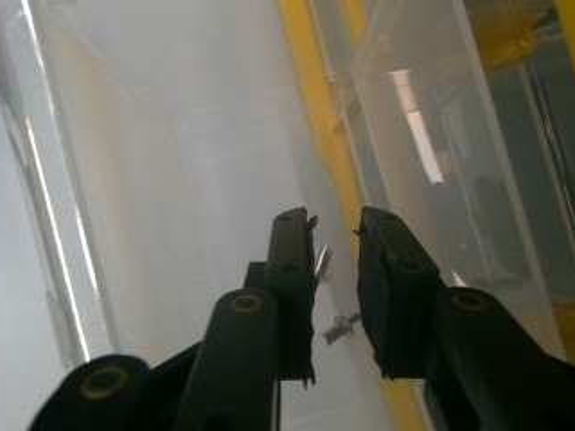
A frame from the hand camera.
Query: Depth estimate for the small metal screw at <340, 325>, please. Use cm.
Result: I'd say 25.3 cm.
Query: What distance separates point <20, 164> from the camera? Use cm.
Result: Around 25.3 cm.
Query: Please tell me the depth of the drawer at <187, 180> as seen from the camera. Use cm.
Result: It's about 25.6 cm away.
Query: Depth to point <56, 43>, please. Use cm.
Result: The depth is 25.7 cm.
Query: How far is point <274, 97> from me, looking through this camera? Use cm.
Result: I'd say 26.0 cm.
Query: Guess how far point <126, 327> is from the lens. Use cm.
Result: The camera is 25.1 cm from point <126, 327>.
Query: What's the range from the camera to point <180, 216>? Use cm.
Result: About 25.5 cm from the camera.
